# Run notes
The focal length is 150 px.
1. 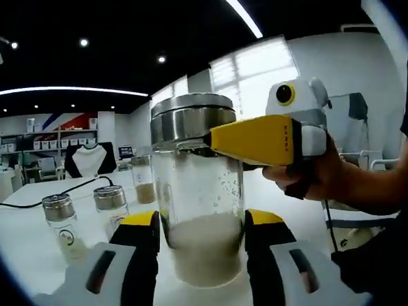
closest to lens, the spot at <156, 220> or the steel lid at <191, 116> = The steel lid at <191, 116>.
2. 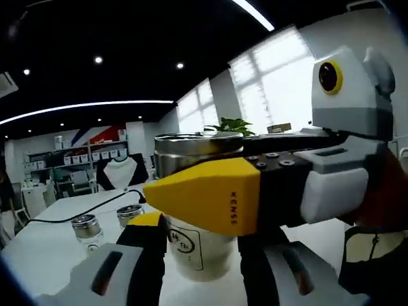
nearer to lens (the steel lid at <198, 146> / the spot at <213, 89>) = The steel lid at <198, 146>.
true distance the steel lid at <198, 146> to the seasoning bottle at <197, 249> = 0.06 metres.
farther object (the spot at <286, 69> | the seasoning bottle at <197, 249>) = The spot at <286, 69>.
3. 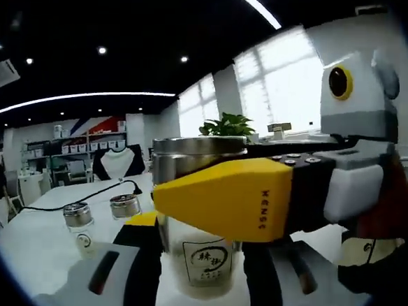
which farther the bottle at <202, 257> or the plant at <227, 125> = The plant.
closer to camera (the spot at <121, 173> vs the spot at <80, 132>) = The spot at <121, 173>.
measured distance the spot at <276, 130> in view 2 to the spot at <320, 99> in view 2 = 1.05 metres.
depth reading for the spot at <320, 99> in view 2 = 0.09 metres.
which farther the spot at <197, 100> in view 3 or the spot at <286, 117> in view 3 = The spot at <197, 100> in view 3.
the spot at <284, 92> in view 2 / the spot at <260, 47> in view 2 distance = 1.03 metres.
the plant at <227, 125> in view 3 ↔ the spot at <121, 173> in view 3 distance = 0.91 metres.
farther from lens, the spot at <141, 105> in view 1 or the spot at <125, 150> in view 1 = The spot at <141, 105> in view 1.
